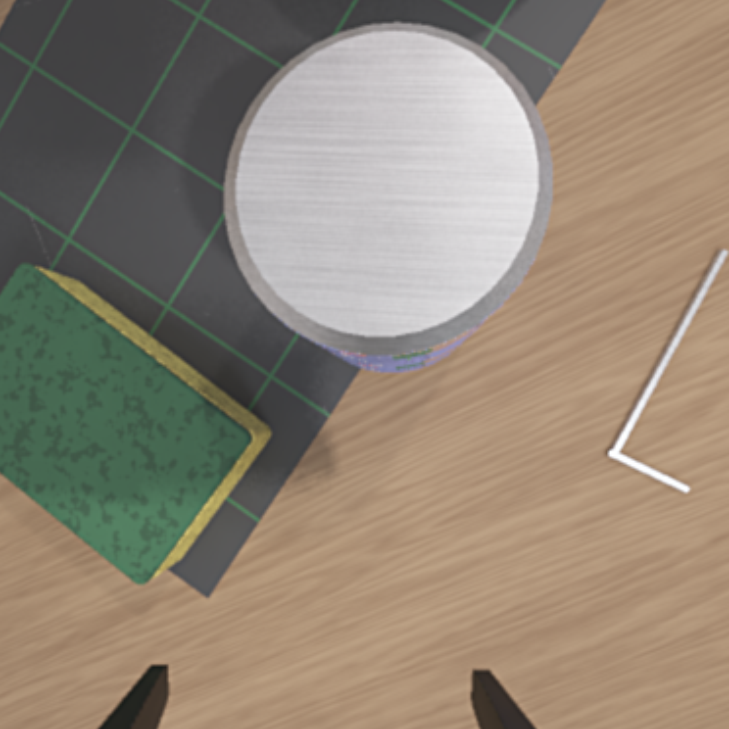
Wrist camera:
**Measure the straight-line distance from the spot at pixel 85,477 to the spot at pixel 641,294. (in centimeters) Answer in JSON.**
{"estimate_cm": 21.8}

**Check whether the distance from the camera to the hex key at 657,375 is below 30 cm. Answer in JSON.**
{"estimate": true}

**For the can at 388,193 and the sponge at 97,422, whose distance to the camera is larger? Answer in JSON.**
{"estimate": "sponge"}

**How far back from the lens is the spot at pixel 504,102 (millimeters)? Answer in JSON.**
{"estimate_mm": 141}

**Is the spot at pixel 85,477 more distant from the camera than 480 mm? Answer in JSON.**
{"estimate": false}

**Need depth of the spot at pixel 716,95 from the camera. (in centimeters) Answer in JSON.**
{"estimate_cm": 24.9}

